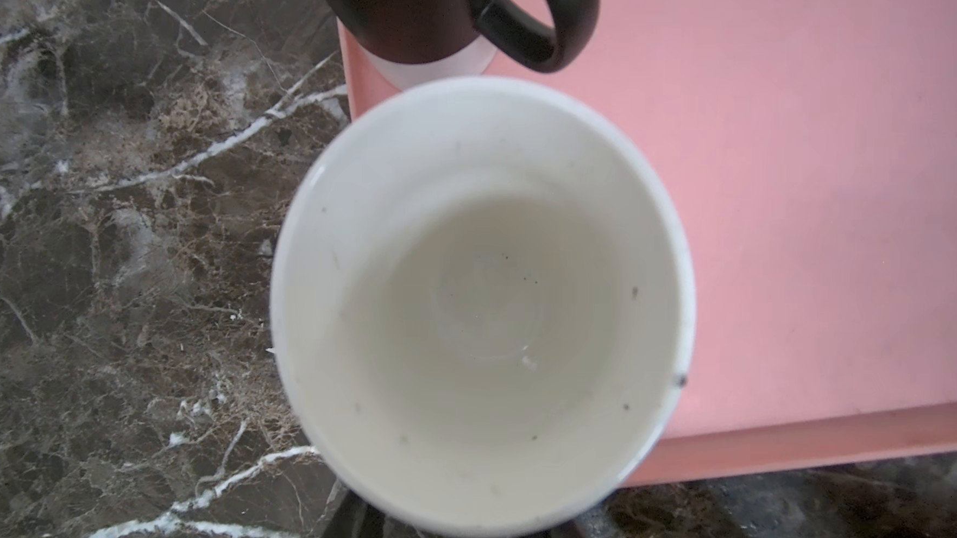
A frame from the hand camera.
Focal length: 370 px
Query: Starting from the current fingertip position, how should the arm move in the gripper frame to reach the handle at (543, 47)? In millimeters, please.
Result: 31 mm right, 98 mm up, 80 mm forward
Query: The pink tray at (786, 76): offset from the fingertips, in the hand frame? In millimeters, please.
Result: 145 mm right, 91 mm up, 115 mm forward
Query: For the fingers to point straight at the matte black tapered mug, how much horizontal and vertical travel is needed? In millimeters, please.
Result: 8 mm left, 108 mm up
